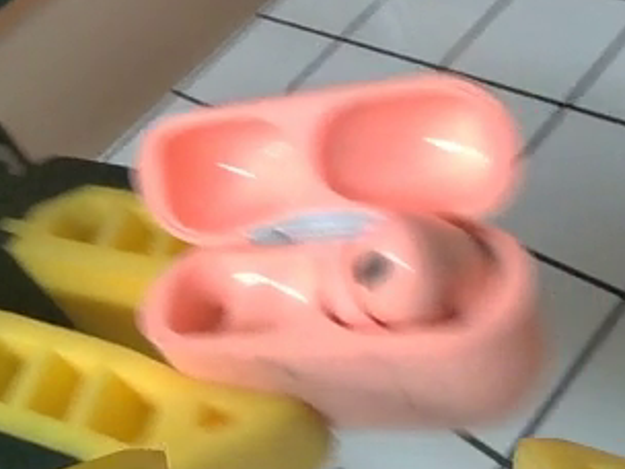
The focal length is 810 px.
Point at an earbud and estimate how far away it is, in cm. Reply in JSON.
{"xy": [410, 272], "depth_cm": 10.3}
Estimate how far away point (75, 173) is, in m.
0.160
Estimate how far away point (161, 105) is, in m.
0.657
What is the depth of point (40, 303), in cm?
15.1
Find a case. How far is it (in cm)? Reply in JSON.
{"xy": [264, 184], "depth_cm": 12.6}
